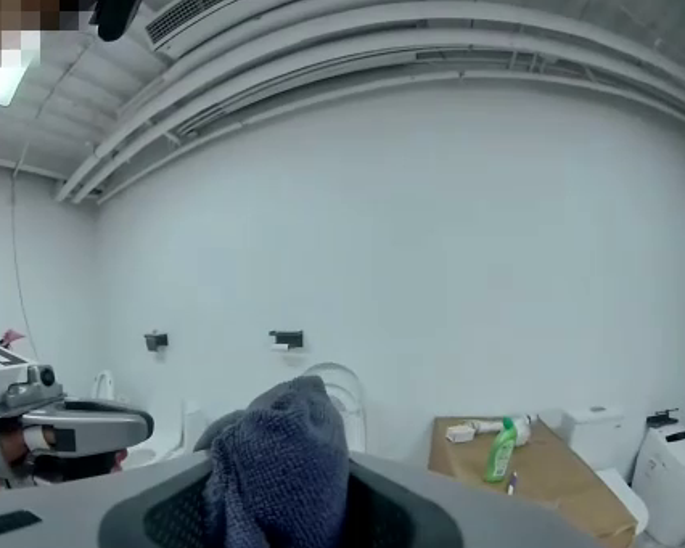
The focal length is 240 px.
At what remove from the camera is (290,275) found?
4.425 ft

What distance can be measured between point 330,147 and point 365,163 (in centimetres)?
23.4

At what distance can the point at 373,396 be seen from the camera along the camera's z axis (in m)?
1.199

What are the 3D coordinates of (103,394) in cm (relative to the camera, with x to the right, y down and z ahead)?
(-187.1, 88.8, 117.3)

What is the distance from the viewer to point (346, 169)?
4.482ft

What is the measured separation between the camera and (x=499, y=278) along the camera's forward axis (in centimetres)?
117.1

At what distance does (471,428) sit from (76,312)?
3.157 meters

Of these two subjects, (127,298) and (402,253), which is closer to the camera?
(402,253)

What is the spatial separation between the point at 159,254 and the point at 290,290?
114.5 cm

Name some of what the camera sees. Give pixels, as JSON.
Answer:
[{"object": "dark blue cloth", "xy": [278, 494]}]

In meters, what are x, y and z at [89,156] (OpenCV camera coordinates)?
(-1.803, -1.041, 1.202)

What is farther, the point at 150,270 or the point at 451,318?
the point at 150,270

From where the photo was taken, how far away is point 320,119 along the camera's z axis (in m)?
1.435

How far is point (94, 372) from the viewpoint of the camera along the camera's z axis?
145.5 centimetres

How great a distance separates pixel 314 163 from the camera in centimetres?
140.3

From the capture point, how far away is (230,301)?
1400mm

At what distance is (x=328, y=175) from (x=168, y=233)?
1247 mm

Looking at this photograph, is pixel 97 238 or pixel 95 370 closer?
pixel 95 370
